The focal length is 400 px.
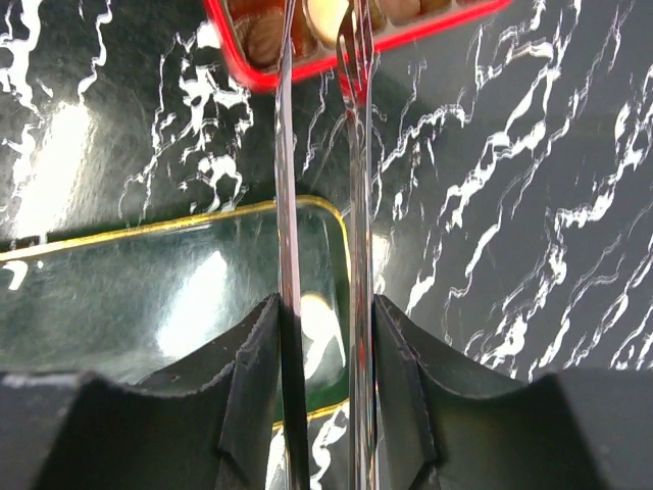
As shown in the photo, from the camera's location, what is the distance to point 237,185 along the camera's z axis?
28.3 centimetres

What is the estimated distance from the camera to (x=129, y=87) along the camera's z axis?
24.9 cm

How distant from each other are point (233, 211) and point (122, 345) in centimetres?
13.3

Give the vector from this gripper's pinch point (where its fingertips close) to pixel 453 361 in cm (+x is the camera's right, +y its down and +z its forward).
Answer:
(2.7, 0.4, -6.6)

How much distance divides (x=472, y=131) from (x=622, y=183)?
0.173m

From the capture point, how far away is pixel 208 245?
28.6 cm

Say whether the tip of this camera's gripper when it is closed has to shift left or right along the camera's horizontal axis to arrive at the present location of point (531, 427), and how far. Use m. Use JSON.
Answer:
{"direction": "right", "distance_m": 0.021}

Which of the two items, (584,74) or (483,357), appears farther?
(483,357)

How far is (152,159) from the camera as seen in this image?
10.41 inches

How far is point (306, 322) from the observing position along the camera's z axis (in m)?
0.321

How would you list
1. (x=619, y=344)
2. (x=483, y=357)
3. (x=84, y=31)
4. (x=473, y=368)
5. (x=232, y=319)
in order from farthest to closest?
(x=619, y=344), (x=483, y=357), (x=232, y=319), (x=84, y=31), (x=473, y=368)

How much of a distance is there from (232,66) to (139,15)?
2.35 inches

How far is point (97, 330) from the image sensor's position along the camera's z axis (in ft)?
0.931

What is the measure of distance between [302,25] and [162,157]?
4.93 inches

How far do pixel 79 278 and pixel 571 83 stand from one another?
407 millimetres

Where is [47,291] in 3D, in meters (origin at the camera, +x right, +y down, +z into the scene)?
(-0.192, 0.029, 0.268)

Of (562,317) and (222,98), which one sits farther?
(562,317)

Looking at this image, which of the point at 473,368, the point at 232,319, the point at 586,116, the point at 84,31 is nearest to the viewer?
the point at 473,368

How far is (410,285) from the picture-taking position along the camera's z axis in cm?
34.5

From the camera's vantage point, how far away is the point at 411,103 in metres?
0.297

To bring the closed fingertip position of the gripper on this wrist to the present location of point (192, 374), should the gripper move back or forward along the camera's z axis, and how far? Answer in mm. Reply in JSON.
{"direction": "back", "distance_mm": 72}

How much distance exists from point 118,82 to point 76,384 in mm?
265

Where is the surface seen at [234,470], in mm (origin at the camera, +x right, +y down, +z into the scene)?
(-18, 42, 76)

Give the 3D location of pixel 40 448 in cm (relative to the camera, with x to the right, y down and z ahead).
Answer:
(-2.3, 1.6, 3.1)

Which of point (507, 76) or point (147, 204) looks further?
point (507, 76)

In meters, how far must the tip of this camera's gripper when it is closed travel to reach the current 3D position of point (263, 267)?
0.160

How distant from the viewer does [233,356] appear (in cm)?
8.7
